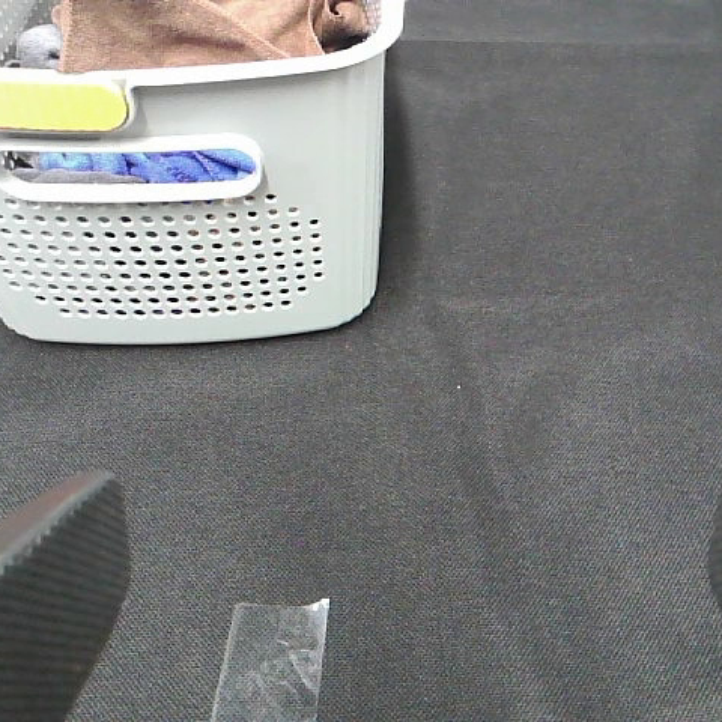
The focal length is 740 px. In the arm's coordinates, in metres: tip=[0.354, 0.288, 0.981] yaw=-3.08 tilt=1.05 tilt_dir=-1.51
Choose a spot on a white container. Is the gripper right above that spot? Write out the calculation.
White container: at (265, 254)
Going straight down, the gripper lands: below the picture
Offset right in the picture ≈ -0.080 m
Offset up in the picture ≈ 0.237 m
Picture right, in the arm's axes = (cos(yaw), sin(yaw)) = (cos(-3.08), sin(-3.08)) = (-0.998, -0.062)
Picture up, in the arm's axes = (-sin(yaw), cos(yaw)) = (0.062, -0.998)
Move = offset right × picture right + offset up × picture up = -0.080 × (-0.998, -0.062) + 0.237 × (0.062, -0.998) = (0.095, -0.232) m
New position = tip + move = (0.354, 0.288) + (0.095, -0.232) = (0.449, 0.056) m
Distance to move = √(0.095² + (-0.232)²) = 0.251 m
Lined up (within 0.02 m)? 0.251 ≥ 0.02, so no
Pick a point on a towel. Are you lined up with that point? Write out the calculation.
Towel: at (109, 33)
Going straight down, the gripper lands: below the picture
Offset right in the picture ≈ -0.189 m
Offset up in the picture ≈ 0.384 m
Picture right, in the arm's axes = (cos(yaw), sin(yaw)) = (cos(-3.08), sin(-3.08)) = (-0.998, -0.062)
Picture up, in the arm's axes = (-sin(yaw), cos(yaw)) = (0.062, -0.998)
Move = offset right × picture right + offset up × picture up = -0.189 × (-0.998, -0.062) + 0.384 × (0.062, -0.998) = (0.212, -0.372) m
New position = tip + move = (0.354, 0.288) + (0.212, -0.372) = (0.566, -0.084) m
Distance to move = √(0.212² + (-0.372)²) = 0.428 m
Lined up (within 0.02 m)? 0.428 ≥ 0.02, so no
